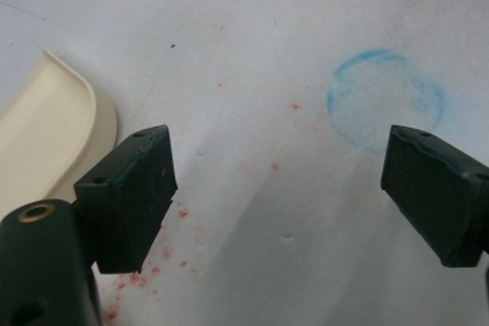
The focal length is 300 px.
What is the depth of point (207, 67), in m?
0.153
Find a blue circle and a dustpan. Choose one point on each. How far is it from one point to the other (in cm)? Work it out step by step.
Blue circle: at (386, 98), depth ~ 12.2 cm
Dustpan: at (52, 131), depth ~ 16.6 cm
Gap in the image plane ~ 17.1 cm
Depth gap = 16.6 - 12.2 = 4.4 cm
Distance = sqrt(gap in the image plane**2 + depth gap**2) = sqrt(17.1**2 + 4.4**2) = 17.7 cm
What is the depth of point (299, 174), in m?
0.121
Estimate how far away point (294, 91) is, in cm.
13.5
